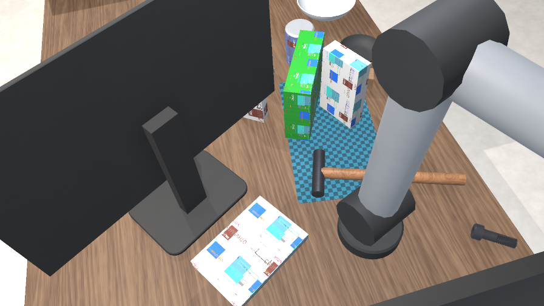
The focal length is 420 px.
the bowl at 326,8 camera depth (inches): 50.4
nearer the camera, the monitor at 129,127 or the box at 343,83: monitor
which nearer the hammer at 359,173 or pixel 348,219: pixel 348,219
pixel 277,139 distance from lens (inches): 39.5
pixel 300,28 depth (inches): 42.0
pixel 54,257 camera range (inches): 27.3
